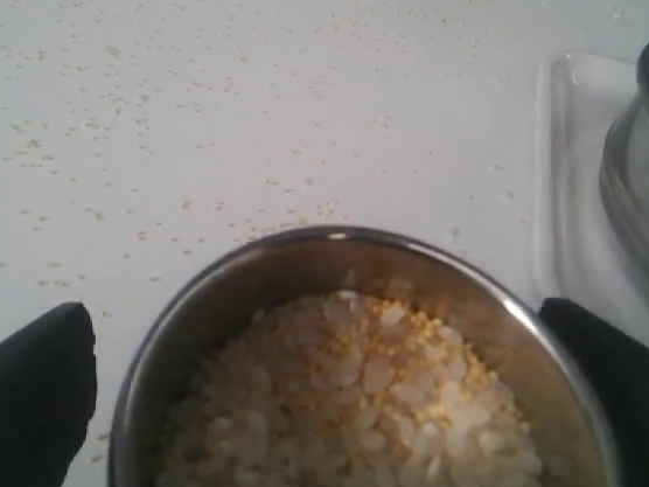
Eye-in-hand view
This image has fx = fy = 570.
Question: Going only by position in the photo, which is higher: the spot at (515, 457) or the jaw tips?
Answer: the jaw tips

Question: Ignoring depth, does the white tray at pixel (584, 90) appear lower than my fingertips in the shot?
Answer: no

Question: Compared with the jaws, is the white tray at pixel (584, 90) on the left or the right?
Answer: right

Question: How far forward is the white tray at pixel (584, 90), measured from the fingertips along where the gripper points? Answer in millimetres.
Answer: 188 millimetres

